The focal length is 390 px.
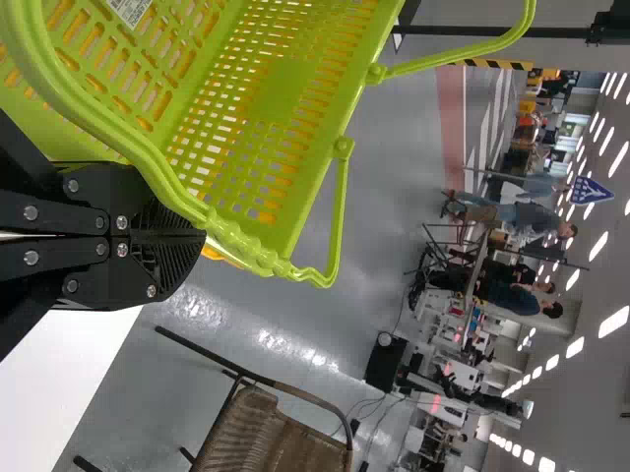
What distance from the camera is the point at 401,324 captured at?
516.6 centimetres

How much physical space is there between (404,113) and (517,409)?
299.9cm

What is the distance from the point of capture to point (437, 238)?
5513mm

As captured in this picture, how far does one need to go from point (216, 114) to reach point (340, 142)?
143 millimetres

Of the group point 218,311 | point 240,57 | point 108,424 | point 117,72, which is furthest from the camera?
point 218,311

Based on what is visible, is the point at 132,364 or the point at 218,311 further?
the point at 218,311

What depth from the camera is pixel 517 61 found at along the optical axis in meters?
3.04

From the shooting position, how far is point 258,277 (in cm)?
196.1

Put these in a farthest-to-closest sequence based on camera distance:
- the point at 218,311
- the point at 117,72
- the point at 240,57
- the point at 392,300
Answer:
the point at 392,300 → the point at 218,311 → the point at 240,57 → the point at 117,72

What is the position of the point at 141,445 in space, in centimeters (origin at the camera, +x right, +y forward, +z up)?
(-71.4, 154.0, -85.4)

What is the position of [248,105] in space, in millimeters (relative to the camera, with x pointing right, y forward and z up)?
(-72, 393, 130)

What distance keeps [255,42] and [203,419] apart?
73.68 inches

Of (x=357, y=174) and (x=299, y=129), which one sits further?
(x=357, y=174)

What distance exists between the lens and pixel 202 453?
121.6 cm

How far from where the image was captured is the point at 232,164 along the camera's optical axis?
0.37m

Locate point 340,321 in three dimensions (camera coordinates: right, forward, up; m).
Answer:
(0.168, 3.152, -0.711)

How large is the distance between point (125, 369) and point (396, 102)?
8.569 feet

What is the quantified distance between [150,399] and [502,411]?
3445 millimetres

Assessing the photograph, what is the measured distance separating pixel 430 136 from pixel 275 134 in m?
4.05

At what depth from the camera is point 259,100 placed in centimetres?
39.2

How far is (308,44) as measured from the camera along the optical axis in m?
0.40

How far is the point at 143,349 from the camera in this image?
141.8 centimetres

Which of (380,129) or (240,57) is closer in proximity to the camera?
(240,57)
